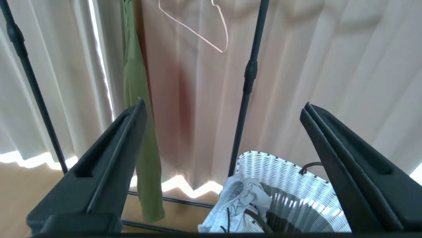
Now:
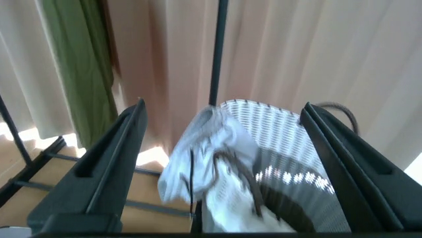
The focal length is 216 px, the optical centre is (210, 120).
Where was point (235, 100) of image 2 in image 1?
[250, 152]
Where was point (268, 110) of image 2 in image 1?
[276, 160]
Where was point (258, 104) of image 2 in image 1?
[268, 156]
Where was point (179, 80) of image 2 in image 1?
[203, 130]
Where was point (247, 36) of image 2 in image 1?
[260, 101]
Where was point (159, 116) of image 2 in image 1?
[185, 154]
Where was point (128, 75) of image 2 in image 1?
[162, 126]
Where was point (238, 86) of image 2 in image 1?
[251, 135]
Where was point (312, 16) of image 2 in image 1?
[310, 88]
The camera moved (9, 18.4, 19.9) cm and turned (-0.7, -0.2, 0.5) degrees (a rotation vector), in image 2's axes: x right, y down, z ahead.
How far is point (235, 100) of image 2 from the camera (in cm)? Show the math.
Same point in image 1: (250, 152)
Lens distortion: small
With the camera's turn undone = (250, 152) rotated by (0.7, 0.2, -0.5) degrees = (251, 149)
Parallax in y = 149 - 100 = 49 px
Pixels from centre = 149 - 120 = 29 px
Depth = (focal length × move down - pixels from centre × move ahead) / parallax = (216 × 18.4 - 29 × 19.9) / 49 = (3974.4 - 577.1) / 49 = 3397.3 / 49 = 69.3 cm
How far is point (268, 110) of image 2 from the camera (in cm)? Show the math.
Same point in image 1: (276, 160)
Lens distortion: small
With the camera's turn undone = (276, 160) rotated by (0.7, 0.2, -0.5) degrees = (277, 157)
Parallax in y = 157 - 110 = 47 px
Pixels from centre = 157 - 120 = 37 px
Depth = (focal length × move down - pixels from centre × move ahead) / parallax = (216 × 18.4 - 37 × 19.9) / 47 = (3974.4 - 736.3) / 47 = 3238.1 / 47 = 68.9 cm
